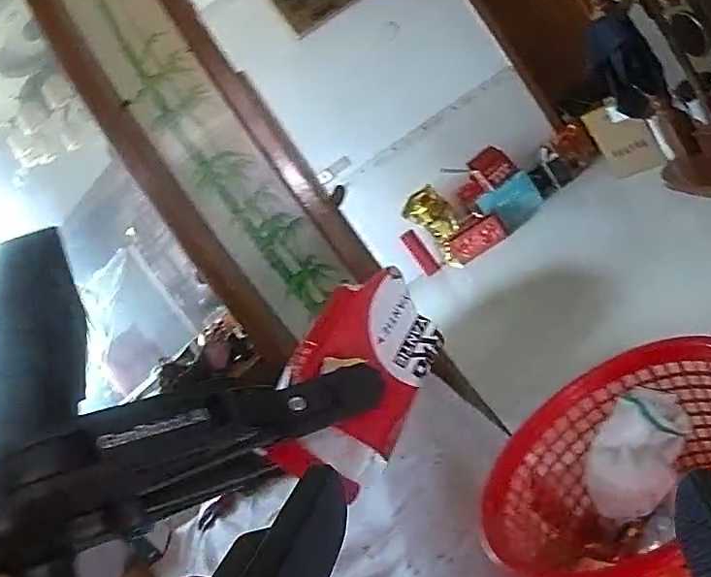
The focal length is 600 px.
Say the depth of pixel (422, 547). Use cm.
44 cm
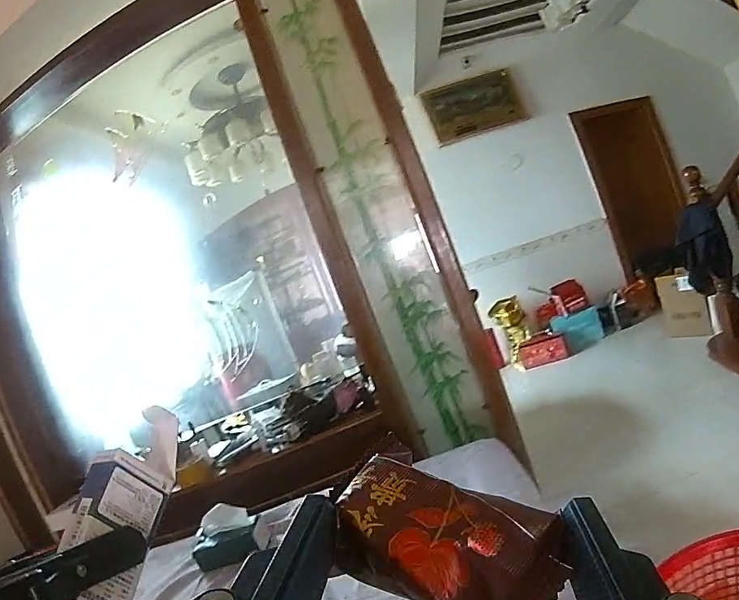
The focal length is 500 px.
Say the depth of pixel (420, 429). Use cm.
135 cm
